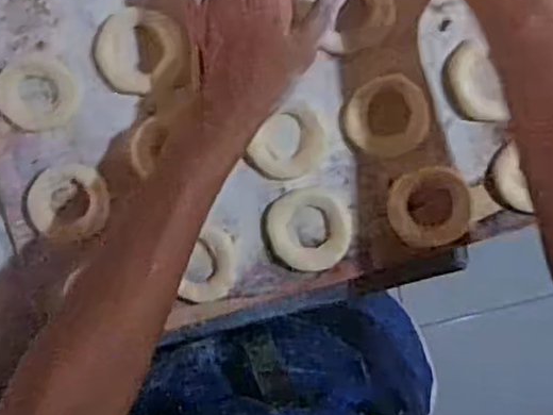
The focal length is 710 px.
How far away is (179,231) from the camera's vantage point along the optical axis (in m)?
0.464

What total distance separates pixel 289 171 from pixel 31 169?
7.93 inches

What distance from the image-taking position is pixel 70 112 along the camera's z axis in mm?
540

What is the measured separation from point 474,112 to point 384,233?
115 millimetres

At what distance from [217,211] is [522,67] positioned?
238mm

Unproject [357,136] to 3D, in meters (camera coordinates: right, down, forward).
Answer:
(0.062, -0.054, 0.555)

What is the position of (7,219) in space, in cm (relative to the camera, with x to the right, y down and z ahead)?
(-21.1, 1.0, 54.3)

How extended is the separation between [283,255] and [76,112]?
196 millimetres

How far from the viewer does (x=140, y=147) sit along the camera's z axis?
54.4 centimetres

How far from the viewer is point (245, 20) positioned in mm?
468

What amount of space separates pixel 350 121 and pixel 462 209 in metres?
0.109

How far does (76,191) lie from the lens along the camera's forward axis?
0.541 m

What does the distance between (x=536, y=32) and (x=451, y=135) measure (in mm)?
137

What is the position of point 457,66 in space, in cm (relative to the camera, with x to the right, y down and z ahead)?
(13.7, -10.7, 55.8)

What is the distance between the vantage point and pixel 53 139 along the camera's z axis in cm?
54.0

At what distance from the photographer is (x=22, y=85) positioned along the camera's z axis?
536 millimetres

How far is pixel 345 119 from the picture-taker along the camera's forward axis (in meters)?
0.553

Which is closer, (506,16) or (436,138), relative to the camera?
(506,16)

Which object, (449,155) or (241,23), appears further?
(449,155)

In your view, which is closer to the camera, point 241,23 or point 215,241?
point 241,23

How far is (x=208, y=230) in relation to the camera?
553 millimetres
